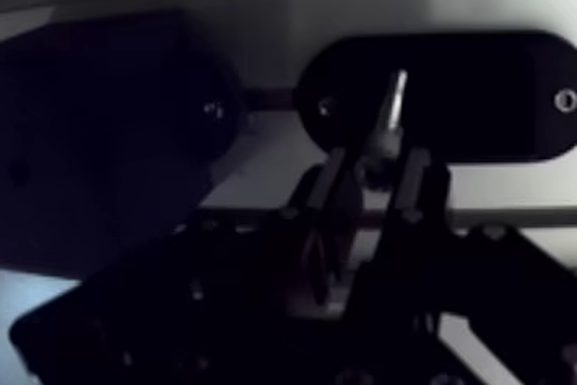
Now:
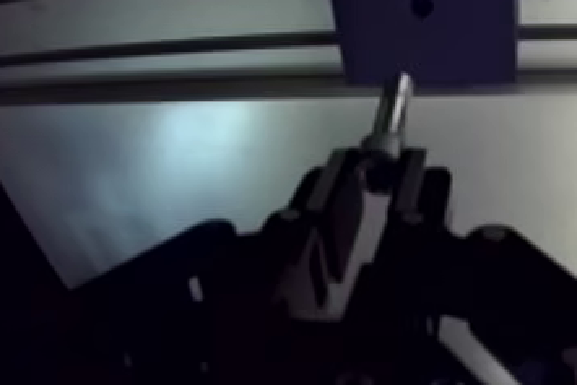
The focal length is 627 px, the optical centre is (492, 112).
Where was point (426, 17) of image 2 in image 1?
[31, 185]
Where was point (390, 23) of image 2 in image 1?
[2, 189]
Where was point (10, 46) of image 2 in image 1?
out of view
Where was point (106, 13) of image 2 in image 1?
out of view
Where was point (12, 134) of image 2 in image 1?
out of view
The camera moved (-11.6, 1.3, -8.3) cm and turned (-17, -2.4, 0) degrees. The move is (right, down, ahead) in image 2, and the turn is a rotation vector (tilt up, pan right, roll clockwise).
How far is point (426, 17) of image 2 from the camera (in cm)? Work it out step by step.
In image 1: (31, 185)
Lens distortion: too large to triangulate
Depth ≈ 24.9 cm
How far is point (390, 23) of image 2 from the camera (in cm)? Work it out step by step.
In image 1: (2, 189)
Lens distortion: too large to triangulate
Depth ≈ 25.0 cm
